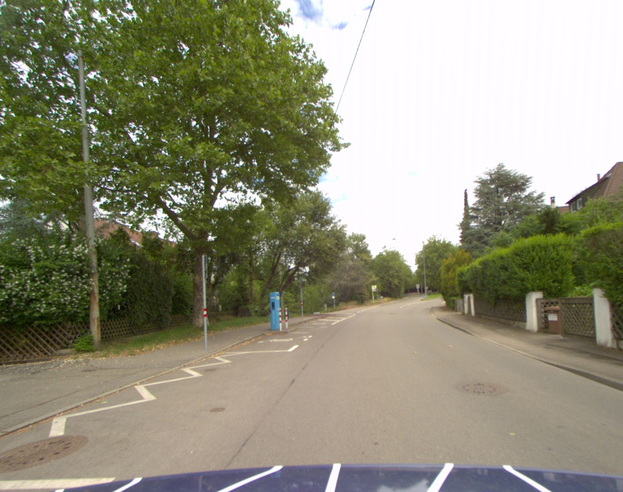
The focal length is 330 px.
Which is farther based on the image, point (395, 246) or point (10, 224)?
point (395, 246)

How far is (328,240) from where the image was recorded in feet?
89.6

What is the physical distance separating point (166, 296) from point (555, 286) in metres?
15.6

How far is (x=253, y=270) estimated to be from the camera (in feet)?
103

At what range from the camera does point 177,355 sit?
396 inches

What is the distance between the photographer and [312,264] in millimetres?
27541

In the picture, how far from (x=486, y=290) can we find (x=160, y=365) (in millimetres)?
14254

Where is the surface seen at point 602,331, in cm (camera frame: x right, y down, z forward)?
(715, 205, 739)

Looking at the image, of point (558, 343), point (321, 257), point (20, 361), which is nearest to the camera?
point (558, 343)

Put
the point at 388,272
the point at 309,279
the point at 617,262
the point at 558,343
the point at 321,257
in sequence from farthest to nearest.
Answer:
the point at 388,272 → the point at 309,279 → the point at 321,257 → the point at 558,343 → the point at 617,262

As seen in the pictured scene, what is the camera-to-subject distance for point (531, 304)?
11.2 metres

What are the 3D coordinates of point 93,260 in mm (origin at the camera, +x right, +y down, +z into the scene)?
(-6275, 491, 10286)

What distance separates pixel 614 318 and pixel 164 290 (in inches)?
614

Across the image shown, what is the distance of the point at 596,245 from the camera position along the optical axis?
24.8ft

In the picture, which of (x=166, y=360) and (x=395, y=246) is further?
(x=395, y=246)

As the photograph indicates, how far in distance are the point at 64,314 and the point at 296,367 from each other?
6.55 meters

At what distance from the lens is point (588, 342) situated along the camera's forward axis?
7920mm

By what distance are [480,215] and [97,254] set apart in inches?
1514

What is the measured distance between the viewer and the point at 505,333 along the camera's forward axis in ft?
35.7

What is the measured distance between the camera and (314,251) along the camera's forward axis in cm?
3043

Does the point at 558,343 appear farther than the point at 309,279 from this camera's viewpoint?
No

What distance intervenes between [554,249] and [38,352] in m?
16.2

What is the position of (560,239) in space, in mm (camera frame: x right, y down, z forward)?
(8645, -245, 11019)
